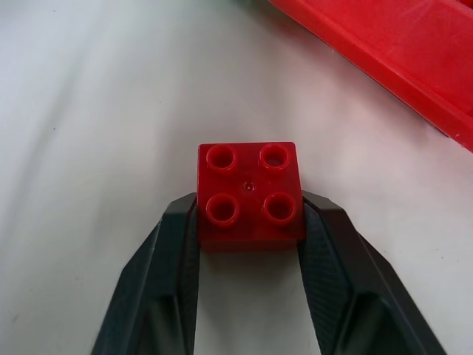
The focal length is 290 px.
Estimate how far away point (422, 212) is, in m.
0.108
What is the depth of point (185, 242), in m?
0.066
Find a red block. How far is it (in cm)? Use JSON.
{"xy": [248, 183], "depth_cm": 8.5}
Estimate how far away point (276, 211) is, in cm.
8.1
